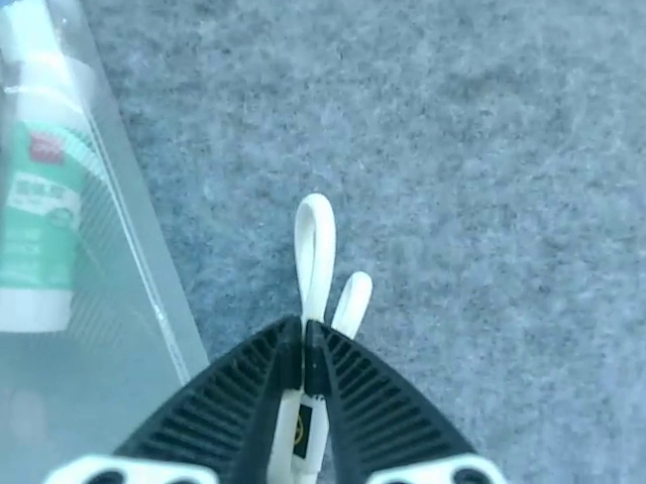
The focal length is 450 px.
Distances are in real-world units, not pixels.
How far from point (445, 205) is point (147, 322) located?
0.336ft

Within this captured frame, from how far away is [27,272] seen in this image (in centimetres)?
14.6

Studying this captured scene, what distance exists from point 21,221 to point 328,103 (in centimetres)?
10.8

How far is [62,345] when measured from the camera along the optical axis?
14.0 cm

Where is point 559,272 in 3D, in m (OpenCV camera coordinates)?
(0.072, 0.010, 0.147)

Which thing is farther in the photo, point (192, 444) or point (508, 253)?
point (508, 253)

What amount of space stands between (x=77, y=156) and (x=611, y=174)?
7.06 inches

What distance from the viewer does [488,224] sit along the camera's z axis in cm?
15.0

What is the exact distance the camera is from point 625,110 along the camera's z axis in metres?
0.157

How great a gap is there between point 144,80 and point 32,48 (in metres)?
0.045

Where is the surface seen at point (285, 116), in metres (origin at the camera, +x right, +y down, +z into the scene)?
(-0.018, -0.044, 0.159)

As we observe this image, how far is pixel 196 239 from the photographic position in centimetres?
15.3

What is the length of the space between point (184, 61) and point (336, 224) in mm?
82

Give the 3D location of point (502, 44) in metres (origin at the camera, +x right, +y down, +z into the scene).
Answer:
(0.059, -0.070, 0.162)

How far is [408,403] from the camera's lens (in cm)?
9.1

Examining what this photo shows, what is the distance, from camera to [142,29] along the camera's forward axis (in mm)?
169

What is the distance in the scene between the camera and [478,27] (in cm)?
16.4

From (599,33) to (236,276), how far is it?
0.506 ft

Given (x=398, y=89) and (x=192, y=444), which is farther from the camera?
(x=398, y=89)

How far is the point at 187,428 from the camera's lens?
0.284ft

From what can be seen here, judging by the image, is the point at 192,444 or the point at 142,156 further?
the point at 142,156
